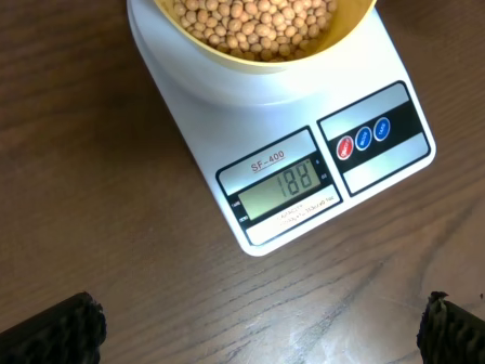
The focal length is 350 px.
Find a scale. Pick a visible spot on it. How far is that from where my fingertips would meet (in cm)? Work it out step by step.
Where the fingertips would meet: at (263, 319), depth ≈ 9.5 cm
Scale: at (309, 135), depth ≈ 22.6 cm
Ahead = object depth - fingertip depth = 22.6 - 9.5 = 13.1 cm
Right of the fingertips ≈ 2.8 cm
Down from the fingertips ≈ -7.2 cm
Total distance = √(ahead² + right² + down²) = √(13.1² + 2.8² + (-7.2)²) = 15.2 cm
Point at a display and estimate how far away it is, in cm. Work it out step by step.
Location: (297, 179)
Opposite edges: (243, 207), (315, 171)
Apparent size = √((315 - 243)² + (207 - 171)²) = 80 px
Real size ≈ 5.2 cm
Distance from the camera = focal length · real size / apparent size = 350 · 5.2 / 80 = 22.8 cm
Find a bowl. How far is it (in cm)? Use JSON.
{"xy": [253, 66], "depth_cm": 16.7}
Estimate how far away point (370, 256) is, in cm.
25.1
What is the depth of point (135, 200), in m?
0.23
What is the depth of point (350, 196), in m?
0.23
